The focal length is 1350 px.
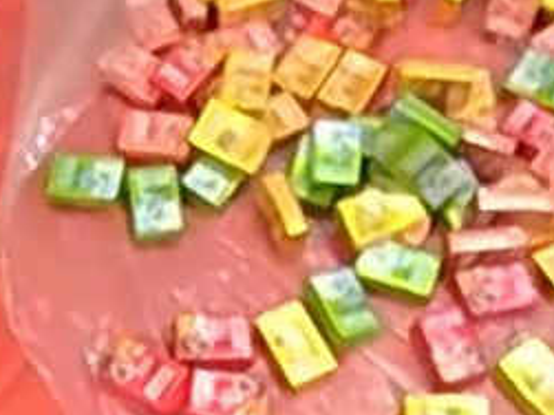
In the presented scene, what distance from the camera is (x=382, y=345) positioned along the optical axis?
0.446m

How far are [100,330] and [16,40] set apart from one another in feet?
0.385

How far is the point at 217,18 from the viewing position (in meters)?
0.494

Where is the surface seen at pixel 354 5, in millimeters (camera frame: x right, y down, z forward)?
(28, -74, 505)

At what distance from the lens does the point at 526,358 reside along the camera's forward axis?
439mm

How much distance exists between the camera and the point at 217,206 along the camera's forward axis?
46.1 cm

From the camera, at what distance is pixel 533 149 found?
18.57 inches

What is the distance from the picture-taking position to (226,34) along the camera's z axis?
0.495 metres

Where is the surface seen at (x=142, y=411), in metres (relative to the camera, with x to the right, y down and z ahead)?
(-0.042, 0.065, 0.424)

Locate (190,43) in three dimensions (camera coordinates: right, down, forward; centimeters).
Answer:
(-3.1, -5.9, 48.6)

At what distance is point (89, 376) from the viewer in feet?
1.399

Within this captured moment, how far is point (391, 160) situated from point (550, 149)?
0.193 ft

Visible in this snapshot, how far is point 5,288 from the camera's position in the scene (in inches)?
16.75

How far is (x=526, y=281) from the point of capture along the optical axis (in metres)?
0.454
